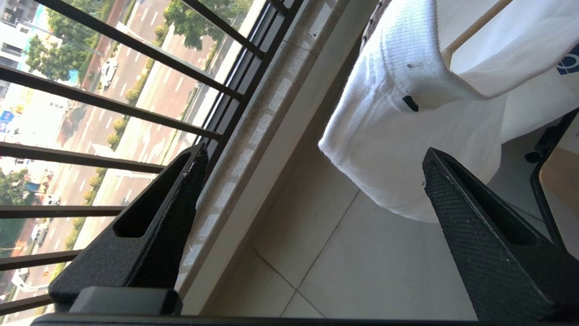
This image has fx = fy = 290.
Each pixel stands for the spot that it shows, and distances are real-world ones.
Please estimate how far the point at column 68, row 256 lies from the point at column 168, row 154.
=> 37.9 cm
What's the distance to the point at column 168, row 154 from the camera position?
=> 83.4 cm
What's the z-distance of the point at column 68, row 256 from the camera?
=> 78.7 cm
